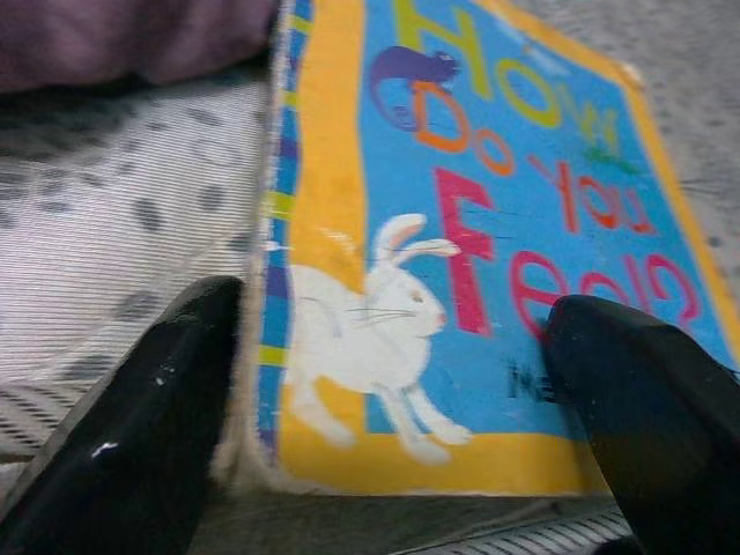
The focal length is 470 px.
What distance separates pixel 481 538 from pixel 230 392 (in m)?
0.089

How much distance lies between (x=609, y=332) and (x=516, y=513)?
0.222ft

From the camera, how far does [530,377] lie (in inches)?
3.95

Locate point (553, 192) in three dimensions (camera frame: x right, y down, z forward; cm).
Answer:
(5.4, -2.6, 14.1)

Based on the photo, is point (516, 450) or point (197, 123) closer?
point (516, 450)

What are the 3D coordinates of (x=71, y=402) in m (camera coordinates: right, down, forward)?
(-0.049, 0.021, 0.077)

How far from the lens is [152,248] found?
0.095 metres

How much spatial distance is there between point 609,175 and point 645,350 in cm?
11.6

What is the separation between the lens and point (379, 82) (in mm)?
127

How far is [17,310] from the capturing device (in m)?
0.079

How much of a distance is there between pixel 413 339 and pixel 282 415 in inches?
1.16

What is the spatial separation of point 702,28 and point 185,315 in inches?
16.08

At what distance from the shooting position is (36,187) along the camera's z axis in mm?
91

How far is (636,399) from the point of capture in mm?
71

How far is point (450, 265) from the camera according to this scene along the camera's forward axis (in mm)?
105

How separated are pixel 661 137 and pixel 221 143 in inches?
7.88

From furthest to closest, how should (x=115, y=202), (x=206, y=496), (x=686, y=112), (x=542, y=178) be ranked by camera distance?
(x=686, y=112) → (x=542, y=178) → (x=115, y=202) → (x=206, y=496)

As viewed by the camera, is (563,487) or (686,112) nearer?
(563,487)

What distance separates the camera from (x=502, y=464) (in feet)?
0.284

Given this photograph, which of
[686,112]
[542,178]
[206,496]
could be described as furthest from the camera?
[686,112]

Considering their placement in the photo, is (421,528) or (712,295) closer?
(421,528)

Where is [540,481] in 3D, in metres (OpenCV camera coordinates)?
(0.032, 0.039, 0.089)

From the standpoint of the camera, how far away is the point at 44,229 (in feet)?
0.288
